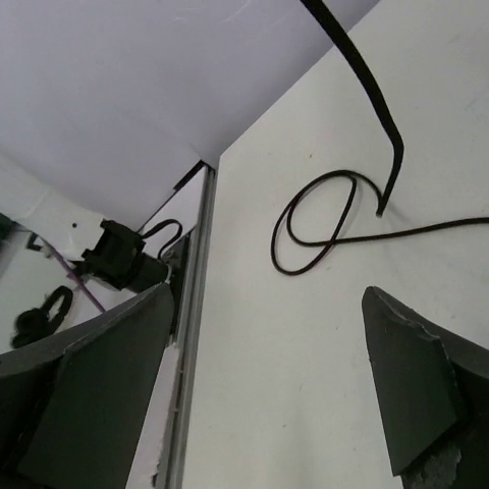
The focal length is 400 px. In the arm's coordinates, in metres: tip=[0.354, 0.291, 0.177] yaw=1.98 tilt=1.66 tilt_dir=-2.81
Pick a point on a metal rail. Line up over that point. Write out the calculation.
Metal rail: at (194, 306)
Going straight down, the gripper lands at: (454, 422)
Error right in the picture ≈ -0.320 m
Error up in the picture ≈ 0.258 m
Picture right, in the arm's axes = (cos(yaw), sin(yaw)) = (cos(1.98), sin(1.98)) = (-0.398, 0.917)
Picture up, in the arm's axes = (-sin(yaw), cos(yaw)) = (-0.917, -0.398)
Move = error right × picture right + error up × picture up = -0.320 × (-0.398, 0.917) + 0.258 × (-0.917, -0.398) = (-0.109, -0.396) m
Target = tip + move = (0.354, 0.291) + (-0.109, -0.396) = (0.245, -0.105) m
Length of the move = √((-0.109)² + (-0.396)²) = 0.411 m
Lined up already (within 0.02 m)? 0.411 ≥ 0.02, so no
